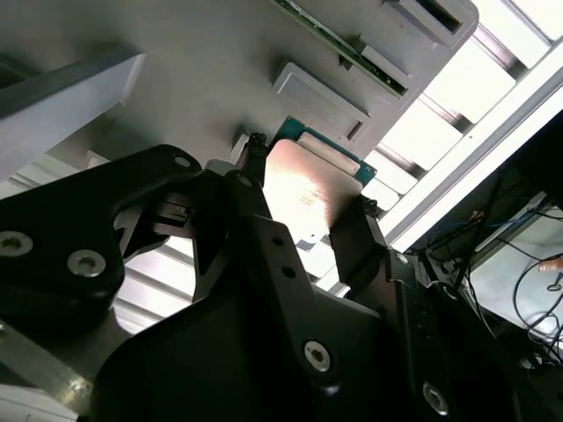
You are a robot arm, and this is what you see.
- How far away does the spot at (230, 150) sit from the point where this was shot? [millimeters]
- 221 millimeters or so.
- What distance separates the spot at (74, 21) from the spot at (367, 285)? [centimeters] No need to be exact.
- Looks like 20 centimeters.
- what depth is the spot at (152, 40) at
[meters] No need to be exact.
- It's about 0.19 meters away.
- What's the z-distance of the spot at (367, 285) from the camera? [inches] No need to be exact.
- Roughly 5 inches from the viewpoint.
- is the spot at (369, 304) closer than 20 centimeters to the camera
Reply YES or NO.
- YES
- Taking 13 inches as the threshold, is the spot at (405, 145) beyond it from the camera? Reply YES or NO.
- NO
